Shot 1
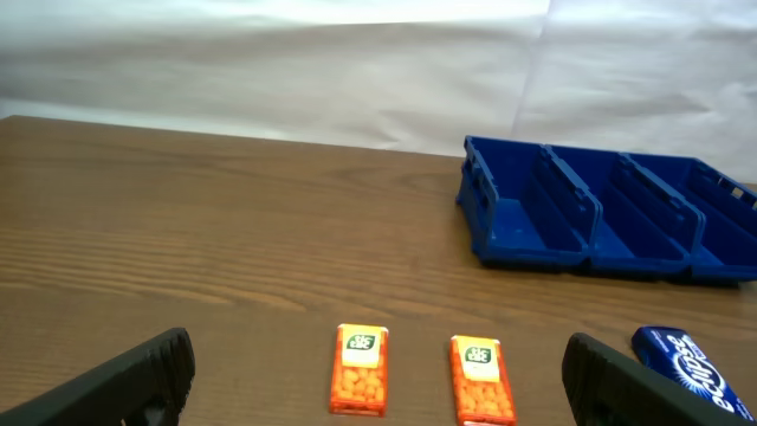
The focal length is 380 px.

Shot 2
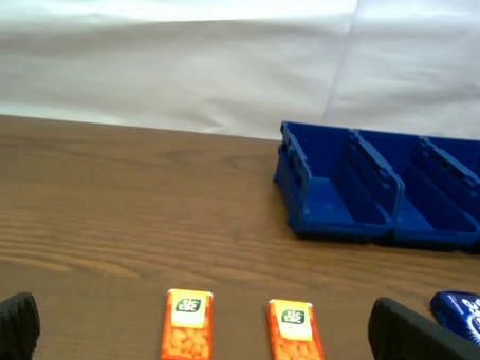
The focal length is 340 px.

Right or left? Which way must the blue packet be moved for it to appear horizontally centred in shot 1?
Left

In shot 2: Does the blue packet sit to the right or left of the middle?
Right

